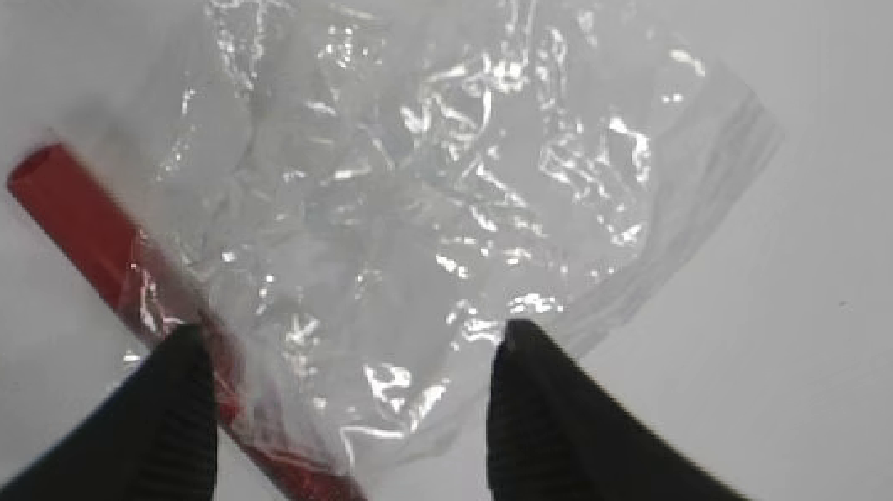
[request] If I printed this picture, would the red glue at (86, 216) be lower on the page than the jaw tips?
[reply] No.
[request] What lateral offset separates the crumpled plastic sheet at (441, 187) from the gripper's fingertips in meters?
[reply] 0.023 m right.
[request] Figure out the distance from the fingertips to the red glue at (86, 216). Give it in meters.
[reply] About 0.063 m.
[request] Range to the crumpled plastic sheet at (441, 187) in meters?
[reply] About 0.192 m.
